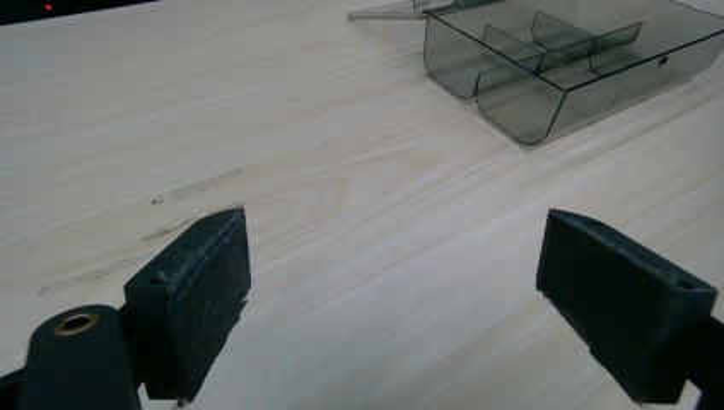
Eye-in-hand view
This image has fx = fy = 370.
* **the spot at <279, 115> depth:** 26.1 centimeters.
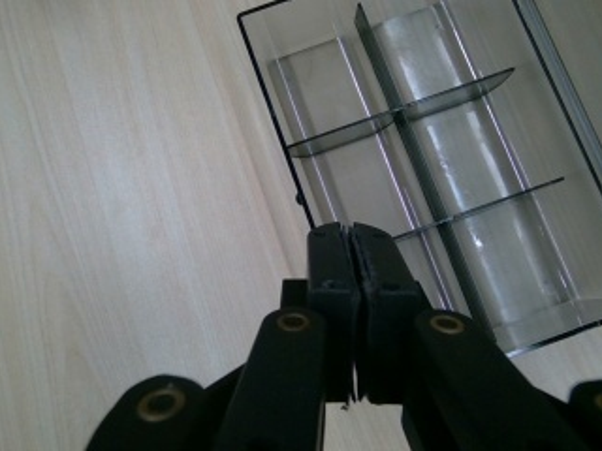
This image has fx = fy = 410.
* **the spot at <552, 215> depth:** 21.4 centimeters.
